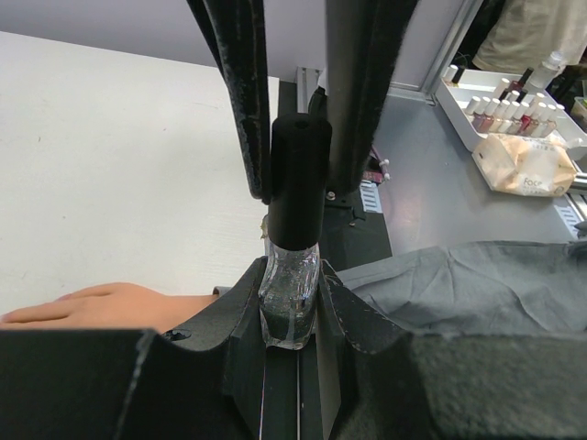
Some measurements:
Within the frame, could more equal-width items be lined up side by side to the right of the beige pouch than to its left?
No.
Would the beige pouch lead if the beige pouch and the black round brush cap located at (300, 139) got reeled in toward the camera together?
No.
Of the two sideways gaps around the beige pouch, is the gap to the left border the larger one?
Yes.
